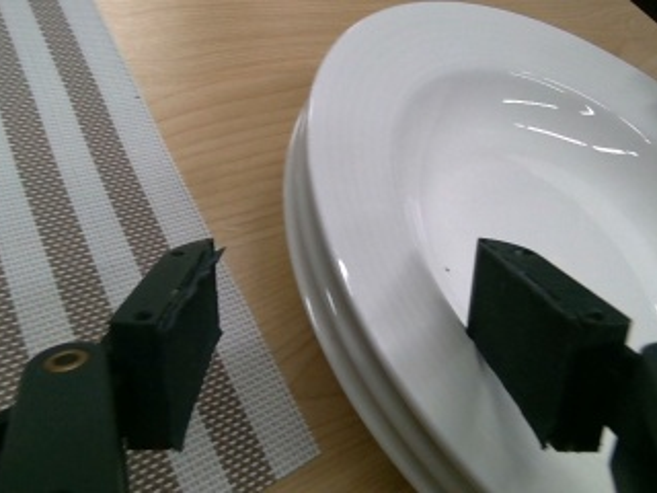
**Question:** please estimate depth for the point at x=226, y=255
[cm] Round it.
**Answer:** Estimated at 15 cm.

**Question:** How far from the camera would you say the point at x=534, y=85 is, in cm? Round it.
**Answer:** Roughly 19 cm.

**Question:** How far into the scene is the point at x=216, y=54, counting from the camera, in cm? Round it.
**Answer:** Roughly 20 cm from the viewpoint.

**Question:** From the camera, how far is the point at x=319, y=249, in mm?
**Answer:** The depth is 107 mm.

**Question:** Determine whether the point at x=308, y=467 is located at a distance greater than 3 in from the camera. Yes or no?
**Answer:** yes

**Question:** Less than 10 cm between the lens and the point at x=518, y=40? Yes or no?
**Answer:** no

